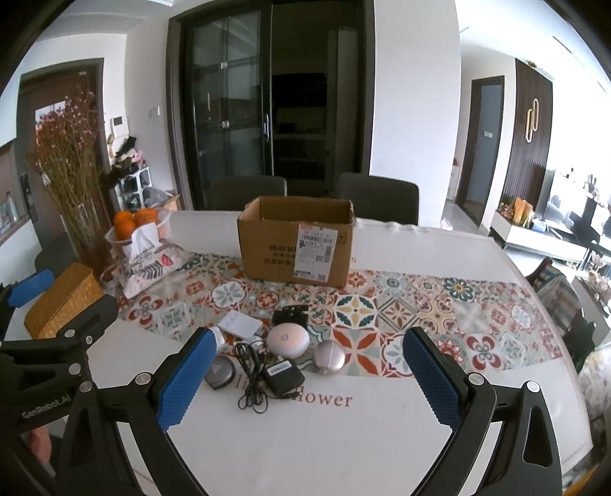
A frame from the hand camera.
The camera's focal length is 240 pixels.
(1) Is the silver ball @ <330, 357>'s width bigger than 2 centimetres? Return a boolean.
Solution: true
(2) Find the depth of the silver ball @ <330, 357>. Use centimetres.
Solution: 34.6 centimetres
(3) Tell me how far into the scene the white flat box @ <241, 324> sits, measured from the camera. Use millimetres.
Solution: 410 millimetres
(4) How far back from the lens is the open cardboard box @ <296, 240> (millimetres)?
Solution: 462 millimetres
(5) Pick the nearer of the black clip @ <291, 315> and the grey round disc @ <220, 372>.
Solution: the grey round disc
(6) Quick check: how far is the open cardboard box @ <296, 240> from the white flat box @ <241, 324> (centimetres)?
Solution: 19.3 centimetres
